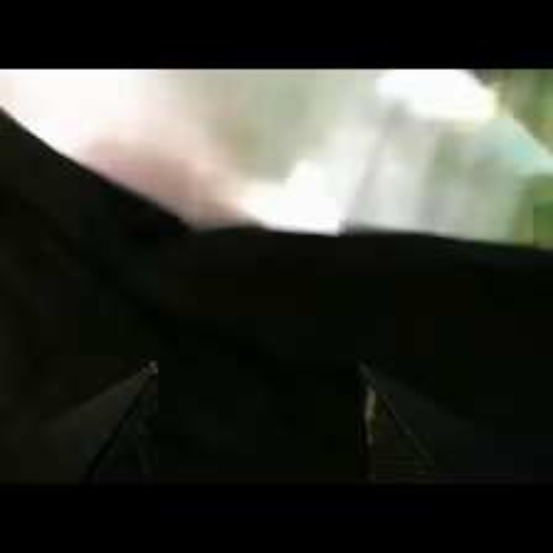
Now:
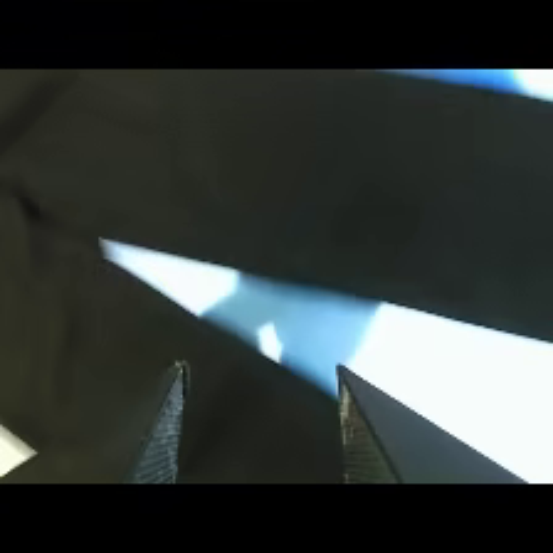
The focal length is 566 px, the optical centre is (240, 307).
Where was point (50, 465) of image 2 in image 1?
on the gripper
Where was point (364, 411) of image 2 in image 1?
on the gripper
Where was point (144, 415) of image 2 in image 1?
on the gripper
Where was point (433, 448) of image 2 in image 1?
on the gripper
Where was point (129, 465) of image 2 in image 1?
on the gripper
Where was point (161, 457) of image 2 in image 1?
on the gripper
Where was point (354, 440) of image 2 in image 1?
on the gripper
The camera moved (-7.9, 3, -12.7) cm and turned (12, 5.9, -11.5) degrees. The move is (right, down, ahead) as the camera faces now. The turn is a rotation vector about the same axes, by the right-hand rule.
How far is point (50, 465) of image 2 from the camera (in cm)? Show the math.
In image 1: it moves with the camera, so can't triangulate
Depth by eye ≈ 10.8 cm
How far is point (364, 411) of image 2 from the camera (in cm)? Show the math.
In image 1: it moves with the camera, so can't triangulate
Depth by eye ≈ 13.3 cm
